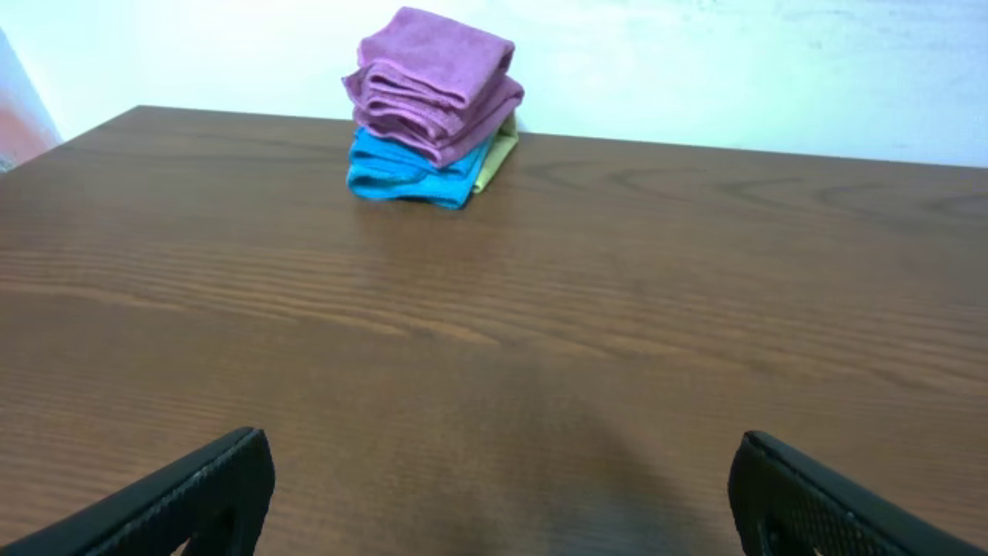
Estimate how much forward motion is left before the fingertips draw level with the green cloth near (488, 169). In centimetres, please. The green cloth near (488, 169) is 42.9 centimetres ahead.
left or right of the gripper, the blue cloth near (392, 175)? Going by the photo, left.
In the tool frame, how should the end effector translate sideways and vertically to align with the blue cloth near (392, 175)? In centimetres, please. Move 9.5 centimetres left and 4.3 centimetres down.
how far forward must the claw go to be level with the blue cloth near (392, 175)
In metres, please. Roughly 0.376 metres ahead of the tips.
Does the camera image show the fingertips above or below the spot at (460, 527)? The fingertips appear above the spot at (460, 527) in the camera image.
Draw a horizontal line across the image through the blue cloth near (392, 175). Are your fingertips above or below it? In the image, the fingertips are below the blue cloth near (392, 175).
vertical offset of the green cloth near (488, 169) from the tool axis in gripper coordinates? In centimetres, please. You'd move 5.1 centimetres down.
